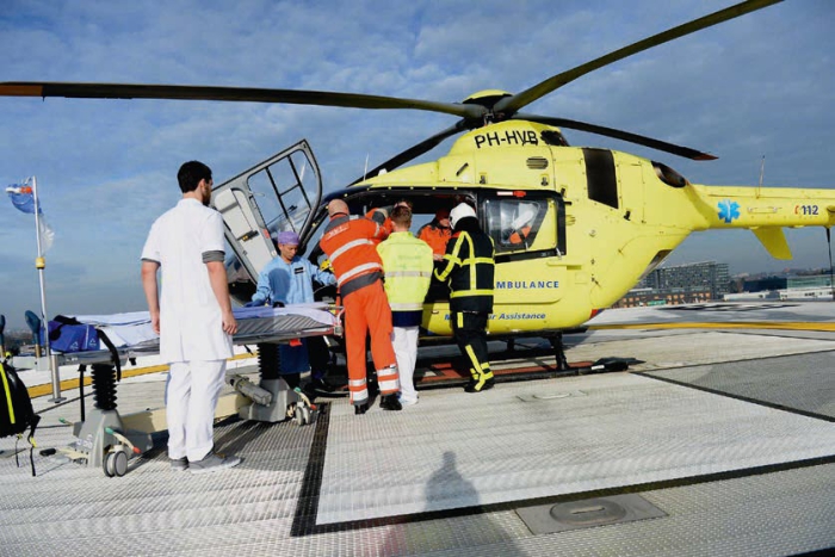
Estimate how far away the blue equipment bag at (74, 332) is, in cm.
282.0
